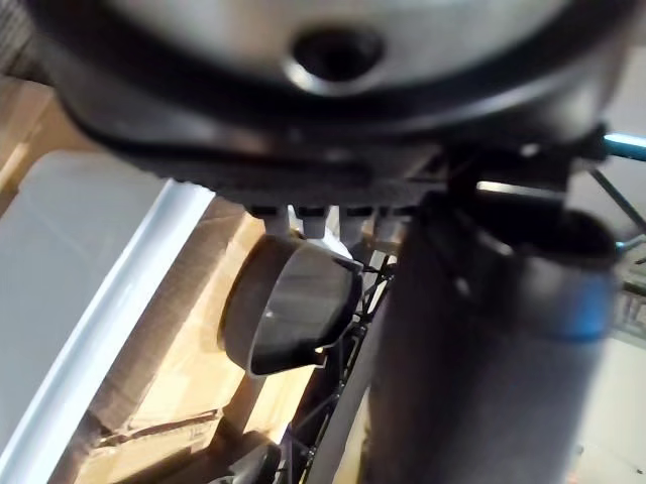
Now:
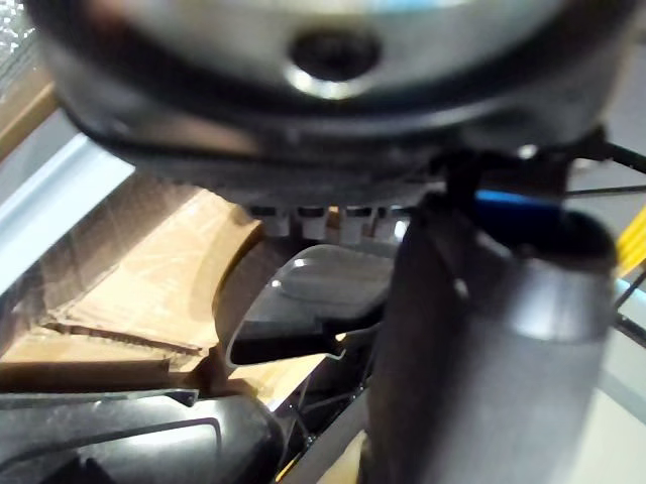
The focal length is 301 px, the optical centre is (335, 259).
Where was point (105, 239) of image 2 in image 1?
[146, 359]
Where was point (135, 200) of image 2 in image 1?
[159, 323]
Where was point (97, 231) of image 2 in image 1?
[138, 356]
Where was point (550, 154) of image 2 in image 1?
on the gripper
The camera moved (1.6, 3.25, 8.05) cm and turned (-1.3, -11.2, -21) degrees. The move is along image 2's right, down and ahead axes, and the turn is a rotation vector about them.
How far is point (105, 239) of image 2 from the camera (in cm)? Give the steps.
Same point in image 1: (146, 359)
Lens distortion: small
With the camera's turn undone = (146, 359) rotated by (1.3, 11.2, 21) degrees = (201, 286)
Shift in x = 201 - 105 = 96 px
Pixels from centre = 201 - 335 = -134 px
Depth = (focal length * move right - pixels from centre * move ahead) / shift = (301 * 1.6 - (-134) * 8.05) / 96 = (481.6 - (-1078.7)) / 96 = 1560.3 / 96 = 16.3 cm
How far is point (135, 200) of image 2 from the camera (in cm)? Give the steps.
Same point in image 1: (159, 323)
Lens distortion: small
With the camera's turn undone = (159, 323) rotated by (1.3, 11.2, 21) degrees = (221, 260)
Shift in x = 221 - 135 = 86 px
Pixels from centre = 221 - 335 = -114 px
Depth = (focal length * move right - pixels from centre * move ahead) / shift = (301 * 1.6 - (-114) * 8.05) / 86 = (481.6 - (-917.7)) / 86 = 1399.3 / 86 = 16.3 cm
